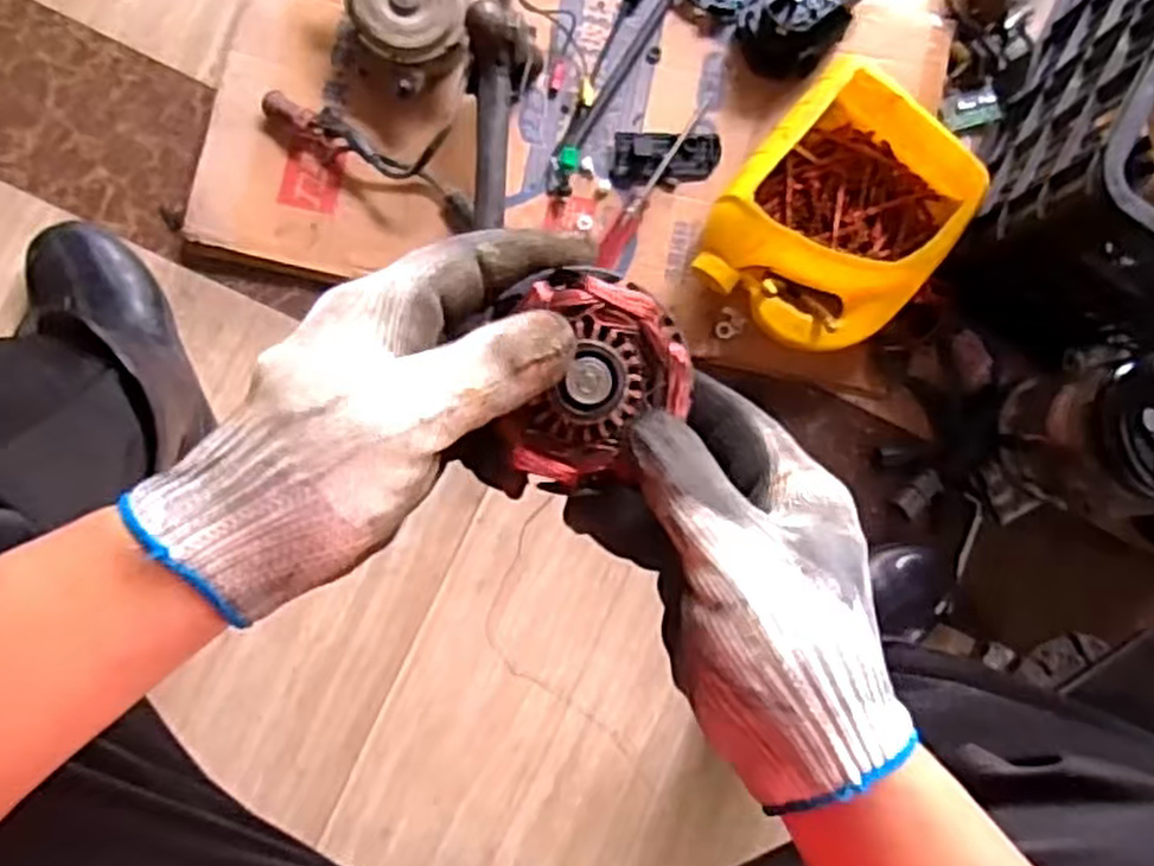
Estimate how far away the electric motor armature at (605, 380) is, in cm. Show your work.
Edge pixels: (573, 269), (573, 493)
Actual size across the line of sight ≈ 7.6 cm
Apparent size = 493 - 269 = 224 px
Focal length ≈ 880 px
Depth = focal length · actual size / apparent size = 880 · 7.6 / 224 = 29.9 cm
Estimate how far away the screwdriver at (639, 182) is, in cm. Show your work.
Edge pixels: (714, 132), (596, 262)
Actual size across the line of sight ≈ 15.9 cm
Apparent size = √((714 - 596)² + (262 - 132)²) = 176 px
Depth = focal length · actual size / apparent size = 880 · 15.9 / 176 = 79.5 cm
